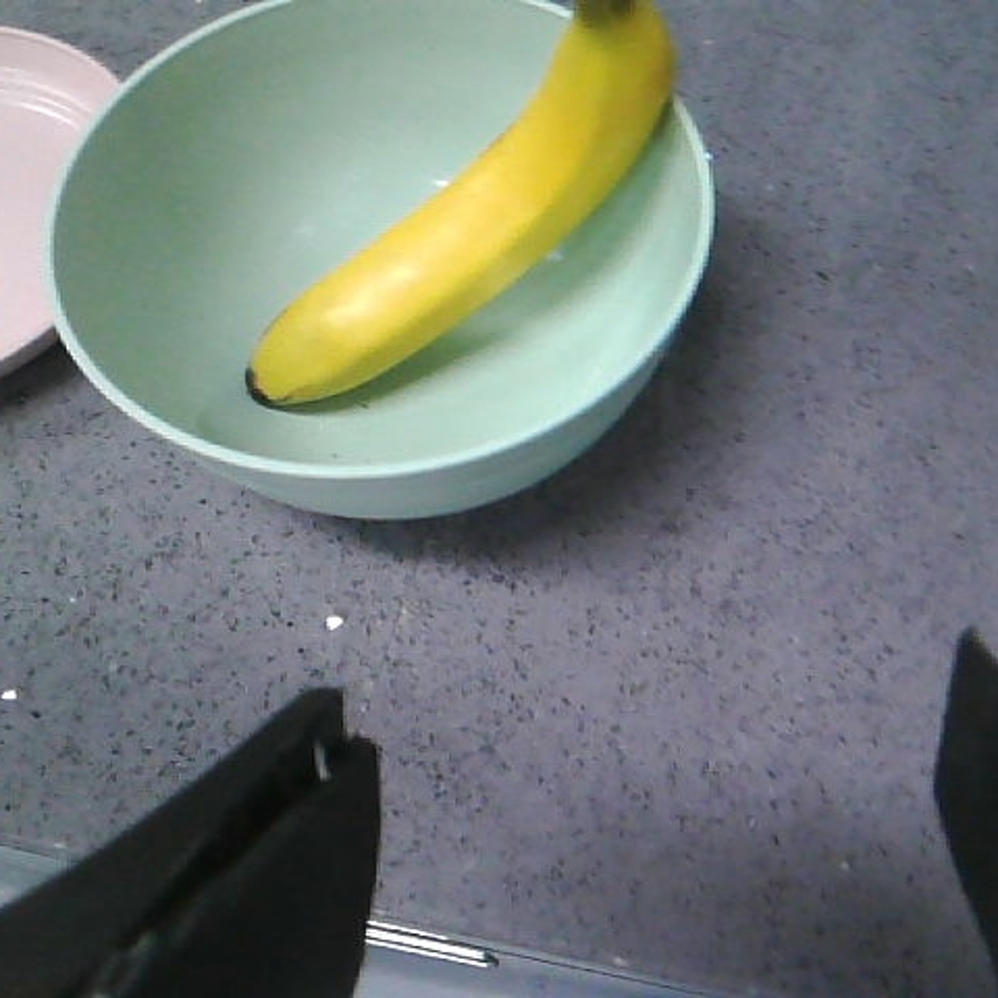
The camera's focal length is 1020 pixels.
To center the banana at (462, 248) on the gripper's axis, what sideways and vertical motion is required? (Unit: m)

left by 0.060 m, then up by 0.022 m

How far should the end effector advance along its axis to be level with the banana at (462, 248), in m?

0.245 m

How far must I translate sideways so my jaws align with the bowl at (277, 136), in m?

left by 0.131 m

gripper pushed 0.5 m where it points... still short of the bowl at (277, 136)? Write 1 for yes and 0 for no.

0

